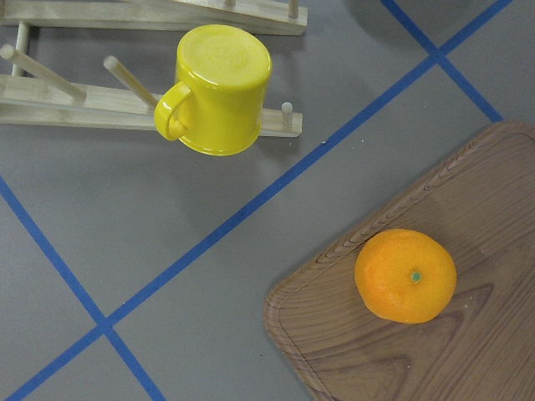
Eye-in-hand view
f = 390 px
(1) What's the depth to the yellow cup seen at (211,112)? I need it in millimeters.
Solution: 269
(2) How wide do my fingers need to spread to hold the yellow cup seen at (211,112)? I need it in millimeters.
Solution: 64
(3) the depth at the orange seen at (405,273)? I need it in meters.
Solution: 0.283
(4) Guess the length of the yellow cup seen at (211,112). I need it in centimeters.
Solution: 9.2
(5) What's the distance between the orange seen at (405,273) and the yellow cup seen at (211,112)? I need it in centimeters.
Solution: 18.1
